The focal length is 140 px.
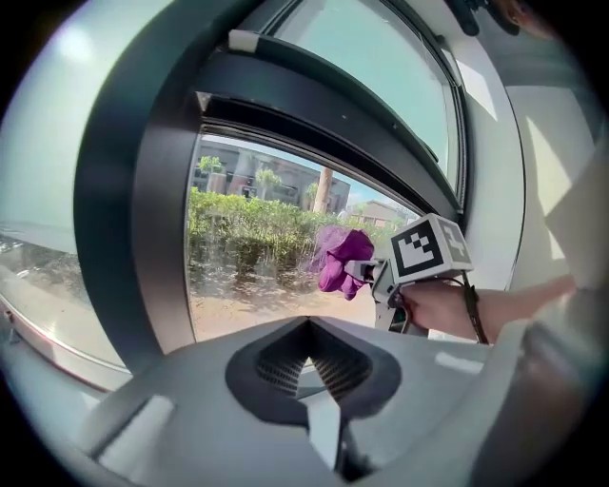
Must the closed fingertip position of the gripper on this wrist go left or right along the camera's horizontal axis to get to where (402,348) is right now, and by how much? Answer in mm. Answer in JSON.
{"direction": "right", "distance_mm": 40}

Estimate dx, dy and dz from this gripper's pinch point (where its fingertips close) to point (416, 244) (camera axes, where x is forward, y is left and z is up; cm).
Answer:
(2.6, -11.6, 5.2)

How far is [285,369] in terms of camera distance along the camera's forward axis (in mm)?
76

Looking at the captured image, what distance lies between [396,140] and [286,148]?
0.200 metres

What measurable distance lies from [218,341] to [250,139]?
0.267m

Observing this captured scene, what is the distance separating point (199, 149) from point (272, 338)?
0.864ft

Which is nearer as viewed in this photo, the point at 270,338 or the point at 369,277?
the point at 270,338

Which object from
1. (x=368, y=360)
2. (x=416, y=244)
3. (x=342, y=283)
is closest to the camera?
(x=368, y=360)

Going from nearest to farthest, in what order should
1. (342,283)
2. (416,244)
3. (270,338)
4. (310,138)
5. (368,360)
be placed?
(368,360) < (270,338) < (416,244) < (310,138) < (342,283)

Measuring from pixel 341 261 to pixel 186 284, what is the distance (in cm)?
28.9

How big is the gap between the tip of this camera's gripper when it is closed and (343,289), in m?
0.186

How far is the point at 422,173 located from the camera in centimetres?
26.5

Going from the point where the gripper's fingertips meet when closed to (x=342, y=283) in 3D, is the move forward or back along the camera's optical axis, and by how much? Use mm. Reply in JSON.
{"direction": "forward", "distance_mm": 172}

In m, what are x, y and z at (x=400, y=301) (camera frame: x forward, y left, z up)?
(0.155, -0.122, -0.073)

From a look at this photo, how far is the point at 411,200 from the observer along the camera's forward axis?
0.350 m

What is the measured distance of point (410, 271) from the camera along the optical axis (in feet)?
0.443

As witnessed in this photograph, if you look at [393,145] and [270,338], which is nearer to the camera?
[270,338]

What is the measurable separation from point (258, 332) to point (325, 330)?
43mm

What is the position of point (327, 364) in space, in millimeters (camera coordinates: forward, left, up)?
(80, -16, -83)

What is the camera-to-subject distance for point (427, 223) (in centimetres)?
12.8

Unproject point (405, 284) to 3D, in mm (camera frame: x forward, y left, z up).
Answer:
(143, -118, -48)

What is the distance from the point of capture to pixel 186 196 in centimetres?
16.9

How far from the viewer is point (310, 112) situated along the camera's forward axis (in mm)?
139

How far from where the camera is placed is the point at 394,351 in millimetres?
52

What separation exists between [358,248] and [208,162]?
321 millimetres

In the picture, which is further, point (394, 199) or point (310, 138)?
point (394, 199)

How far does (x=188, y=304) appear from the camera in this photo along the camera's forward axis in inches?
8.00
